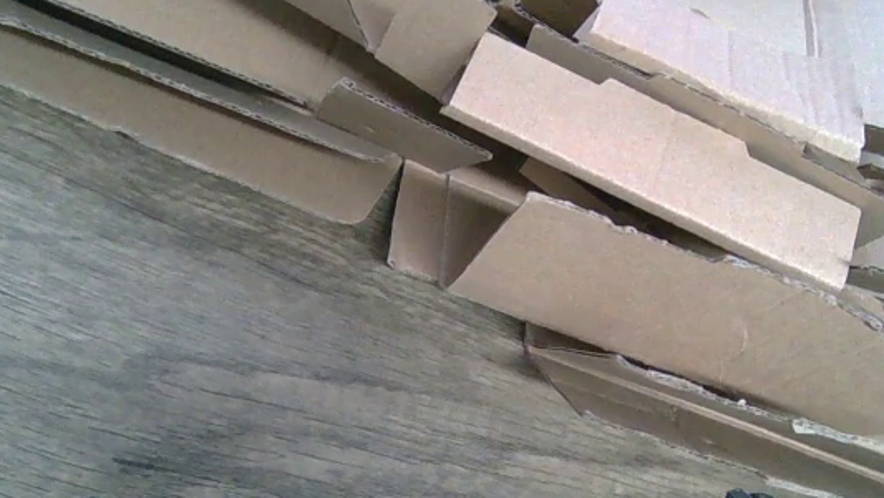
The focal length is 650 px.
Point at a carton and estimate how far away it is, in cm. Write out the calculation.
Pixel: (614, 138)
Opposite edges: (467, 68), (852, 251)
Apparent size = √((852 - 467)² + (251 - 68)²) = 426 px
Physical size ≈ 12.5 cm
Depth = focal length × physical size / apparent size = 650 × 12.5 / 426 = 19.1 cm
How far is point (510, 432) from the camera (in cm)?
22.4
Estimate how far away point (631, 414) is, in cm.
23.6
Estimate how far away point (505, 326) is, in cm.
24.4
